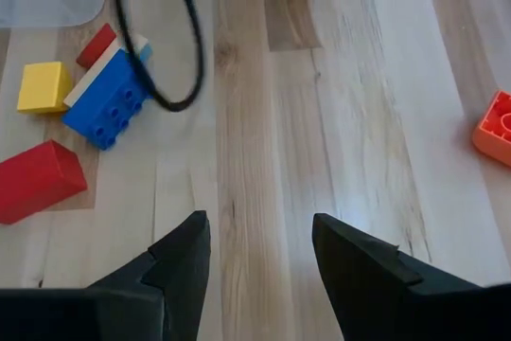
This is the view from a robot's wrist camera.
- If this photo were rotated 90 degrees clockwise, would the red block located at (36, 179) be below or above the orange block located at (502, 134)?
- above
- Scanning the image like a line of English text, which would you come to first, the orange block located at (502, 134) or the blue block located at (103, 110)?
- the blue block
